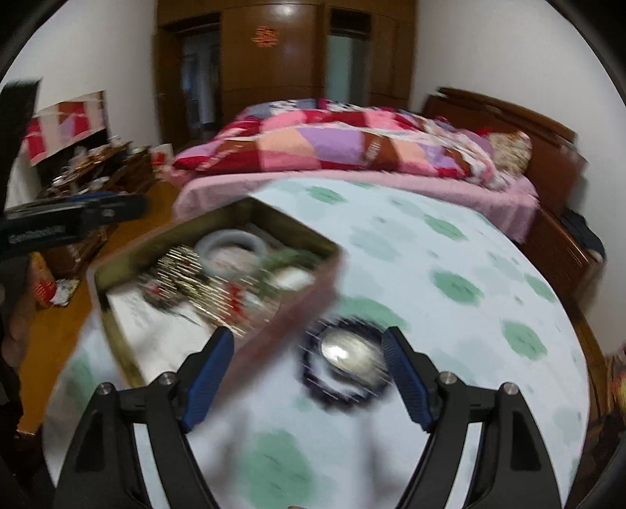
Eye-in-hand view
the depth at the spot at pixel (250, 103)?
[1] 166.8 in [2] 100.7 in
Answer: [2]
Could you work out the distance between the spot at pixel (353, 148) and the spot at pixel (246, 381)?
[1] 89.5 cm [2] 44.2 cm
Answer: [1]
